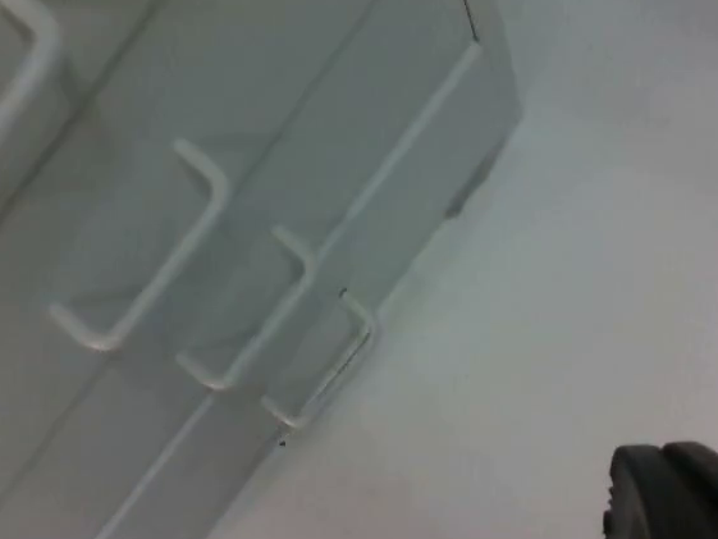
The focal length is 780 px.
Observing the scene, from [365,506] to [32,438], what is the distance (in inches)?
7.56

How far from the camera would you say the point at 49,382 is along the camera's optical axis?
266 mm

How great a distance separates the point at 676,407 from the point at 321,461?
0.600ft

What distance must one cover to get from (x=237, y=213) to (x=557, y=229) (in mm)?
200

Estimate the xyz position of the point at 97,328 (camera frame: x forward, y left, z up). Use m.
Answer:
(0.267, 0.089, -0.020)

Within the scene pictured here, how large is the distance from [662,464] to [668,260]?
0.314 meters

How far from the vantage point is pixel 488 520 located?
39.0 cm

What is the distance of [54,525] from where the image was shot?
315 mm

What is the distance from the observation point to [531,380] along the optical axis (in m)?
0.404

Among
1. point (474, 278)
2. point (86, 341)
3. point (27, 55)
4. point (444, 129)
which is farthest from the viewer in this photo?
point (474, 278)

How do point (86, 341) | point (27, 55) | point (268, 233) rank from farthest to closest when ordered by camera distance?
point (268, 233), point (86, 341), point (27, 55)

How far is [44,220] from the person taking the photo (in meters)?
0.226

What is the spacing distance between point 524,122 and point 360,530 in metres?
0.241

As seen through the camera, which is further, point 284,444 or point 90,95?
point 284,444

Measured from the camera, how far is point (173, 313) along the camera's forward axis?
0.297 m

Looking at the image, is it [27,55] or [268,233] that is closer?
[27,55]

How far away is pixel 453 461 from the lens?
0.405 m

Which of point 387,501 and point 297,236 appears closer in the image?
point 297,236

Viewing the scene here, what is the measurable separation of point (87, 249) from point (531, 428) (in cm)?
24.5

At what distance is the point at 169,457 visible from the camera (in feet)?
1.154

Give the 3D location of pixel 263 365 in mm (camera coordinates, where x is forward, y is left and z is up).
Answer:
(368, 45, -45)

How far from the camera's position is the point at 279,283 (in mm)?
342

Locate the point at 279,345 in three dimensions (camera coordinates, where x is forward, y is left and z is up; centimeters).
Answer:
(36.9, 3.8, -3.6)
